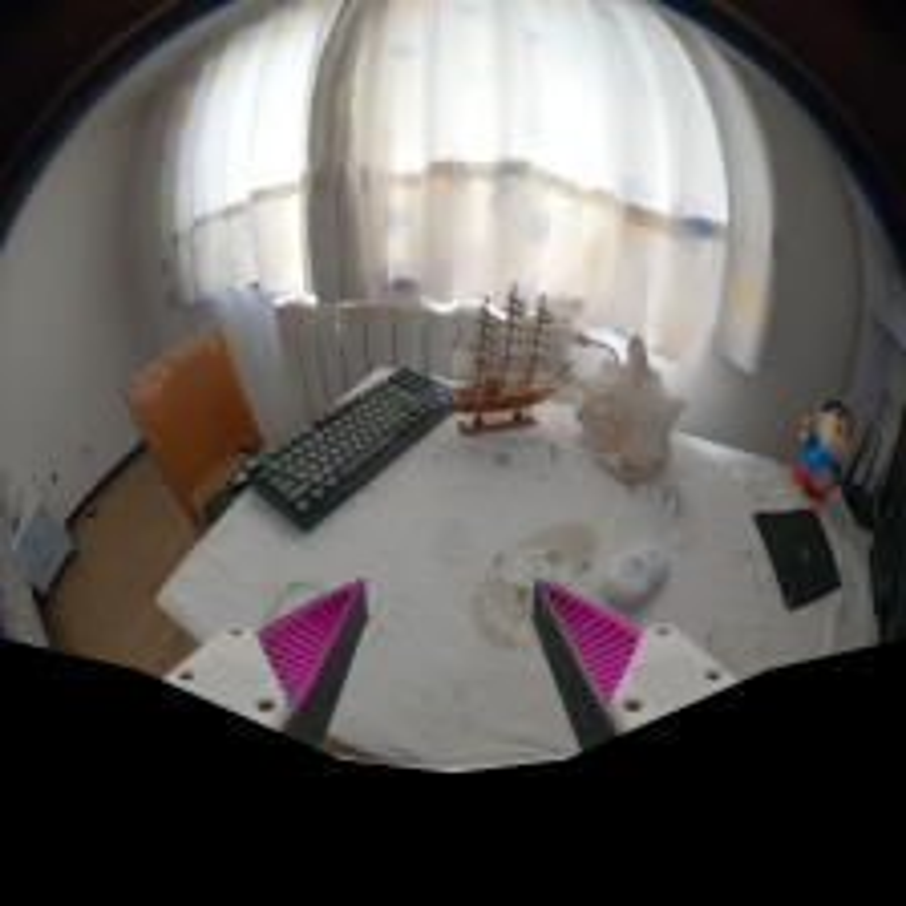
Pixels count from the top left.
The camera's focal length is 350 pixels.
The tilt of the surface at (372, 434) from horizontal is 8°.
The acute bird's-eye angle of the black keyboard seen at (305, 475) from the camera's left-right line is 57°.
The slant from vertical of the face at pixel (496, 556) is 90°.
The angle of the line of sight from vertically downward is 51°.
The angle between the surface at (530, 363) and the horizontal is 86°.
